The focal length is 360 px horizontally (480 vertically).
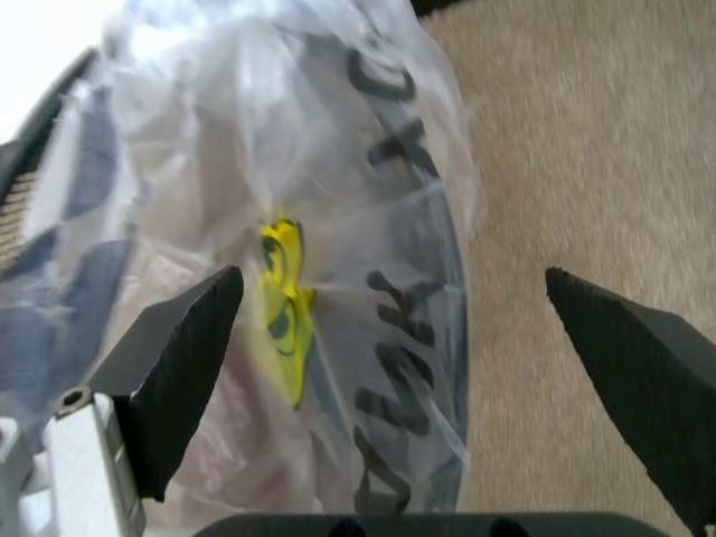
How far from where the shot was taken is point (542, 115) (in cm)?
37.0

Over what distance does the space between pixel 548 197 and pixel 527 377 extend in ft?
0.444

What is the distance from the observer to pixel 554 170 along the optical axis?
36.1 centimetres

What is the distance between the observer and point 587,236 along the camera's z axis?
0.346 meters

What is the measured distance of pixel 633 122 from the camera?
0.348m

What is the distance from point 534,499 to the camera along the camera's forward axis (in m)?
0.319

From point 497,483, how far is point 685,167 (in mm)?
281

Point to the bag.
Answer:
(280, 223)

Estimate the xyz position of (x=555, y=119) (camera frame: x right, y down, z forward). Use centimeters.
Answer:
(20.5, -11.5, 36.7)

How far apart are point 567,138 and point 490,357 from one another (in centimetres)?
18.3

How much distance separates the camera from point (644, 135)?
0.344 metres

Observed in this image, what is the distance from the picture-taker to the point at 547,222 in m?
0.356

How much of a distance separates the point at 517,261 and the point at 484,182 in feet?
0.226

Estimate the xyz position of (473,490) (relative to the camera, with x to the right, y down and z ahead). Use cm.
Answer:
(10.9, 15.0, 32.7)

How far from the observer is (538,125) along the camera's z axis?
1.213 ft
